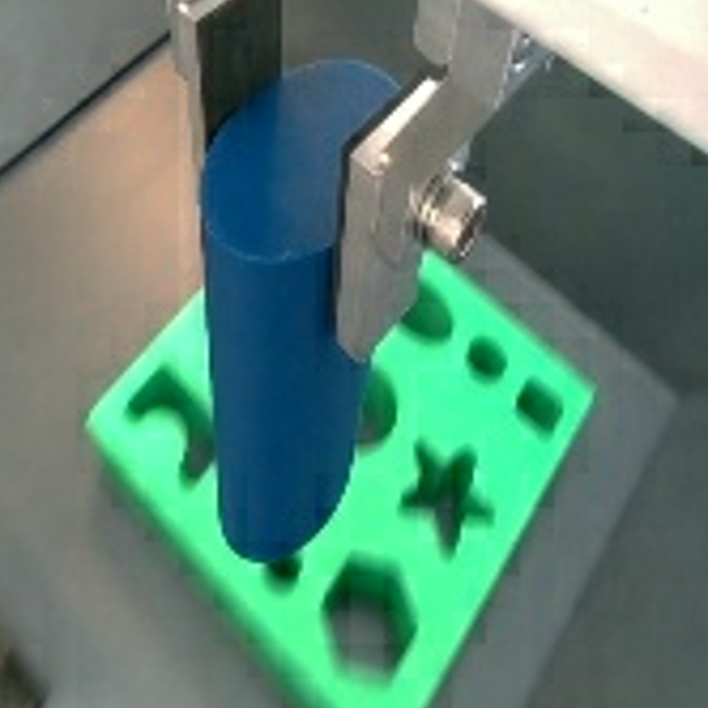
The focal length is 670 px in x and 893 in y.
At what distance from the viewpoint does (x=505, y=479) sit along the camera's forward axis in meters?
0.413

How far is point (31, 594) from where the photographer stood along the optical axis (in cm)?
38.9

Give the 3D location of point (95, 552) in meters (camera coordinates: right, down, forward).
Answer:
(-0.165, 0.095, 0.407)

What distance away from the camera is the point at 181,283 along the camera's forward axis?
503mm

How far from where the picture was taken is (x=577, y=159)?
500mm

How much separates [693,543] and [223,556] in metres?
0.278

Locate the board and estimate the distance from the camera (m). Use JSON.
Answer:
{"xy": [522, 509], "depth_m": 0.405}

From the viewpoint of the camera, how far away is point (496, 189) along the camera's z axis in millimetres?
543

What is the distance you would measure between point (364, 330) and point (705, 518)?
0.378 meters

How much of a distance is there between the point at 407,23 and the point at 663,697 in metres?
0.386

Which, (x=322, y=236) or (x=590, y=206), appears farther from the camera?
(x=590, y=206)

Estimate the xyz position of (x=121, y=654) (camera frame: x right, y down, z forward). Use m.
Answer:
(-0.140, 0.136, 0.384)

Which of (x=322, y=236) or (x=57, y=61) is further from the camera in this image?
(x=57, y=61)

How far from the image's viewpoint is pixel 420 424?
421 mm

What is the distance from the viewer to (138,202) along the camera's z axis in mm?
532

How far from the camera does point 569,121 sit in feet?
1.623

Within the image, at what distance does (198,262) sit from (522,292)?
0.834ft

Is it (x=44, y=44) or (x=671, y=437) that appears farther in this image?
(x=44, y=44)
